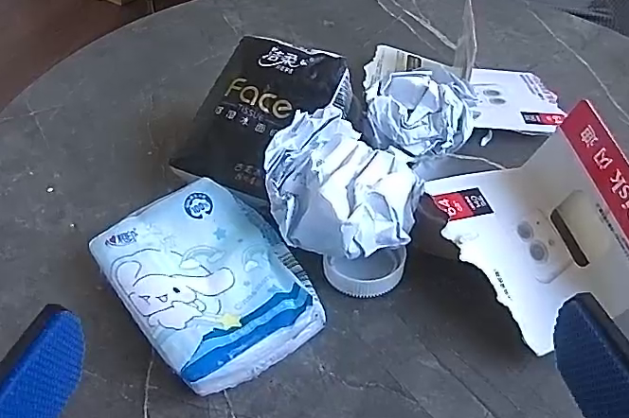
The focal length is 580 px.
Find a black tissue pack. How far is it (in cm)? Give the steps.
Position in the image: (261, 113)
Endpoints: (226, 187), (309, 49)
Size in the image = √((309 − 226)² + (187 − 49)²) = 161 px
Real size ≈ 6.9 cm
Depth = focal length × real size ÷ size in the image = 580 × 6.9 ÷ 161 = 24.9 cm
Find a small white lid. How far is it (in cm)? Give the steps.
Position in the image: (364, 273)
Endpoints: (326, 279), (404, 270)
Size in the image = √((404 − 326)² + (279 − 270)²) = 79 px
Real size ≈ 2.8 cm
Depth = focal length × real size ÷ size in the image = 580 × 2.8 ÷ 79 = 20.6 cm
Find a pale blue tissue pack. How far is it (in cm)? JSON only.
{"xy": [207, 287], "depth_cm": 19.1}
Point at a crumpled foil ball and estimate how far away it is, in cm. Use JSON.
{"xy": [341, 192], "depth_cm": 19.4}
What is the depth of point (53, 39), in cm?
148.4
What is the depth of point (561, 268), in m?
0.204
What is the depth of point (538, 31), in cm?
39.7
